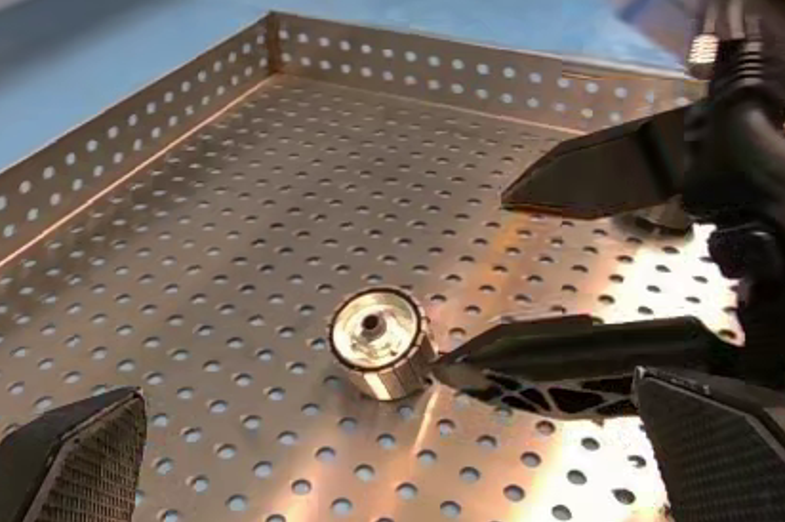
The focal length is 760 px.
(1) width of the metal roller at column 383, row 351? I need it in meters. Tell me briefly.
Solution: The real-world width of the metal roller at column 383, row 351 is close to 0.033 meters.
